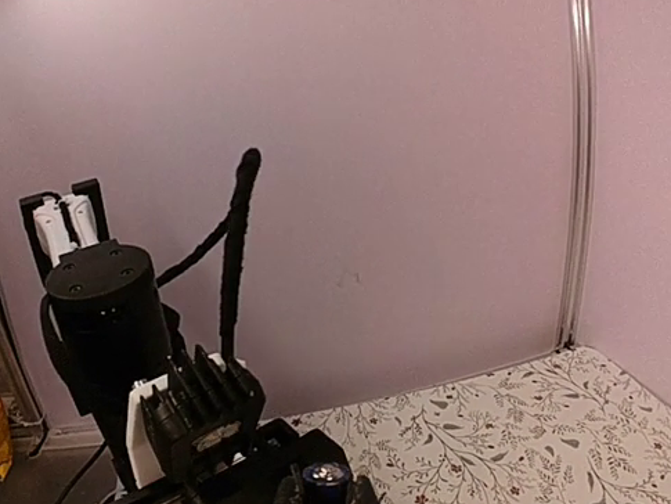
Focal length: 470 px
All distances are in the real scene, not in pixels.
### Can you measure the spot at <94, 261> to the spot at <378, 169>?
about 21.0 in

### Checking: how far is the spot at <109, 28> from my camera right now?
about 21.4 in

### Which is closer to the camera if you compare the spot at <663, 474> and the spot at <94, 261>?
the spot at <94, 261>

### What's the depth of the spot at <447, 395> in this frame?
about 29.9 in

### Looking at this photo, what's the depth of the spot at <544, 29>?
about 27.4 in

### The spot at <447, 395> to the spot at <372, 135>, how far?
about 17.4 in

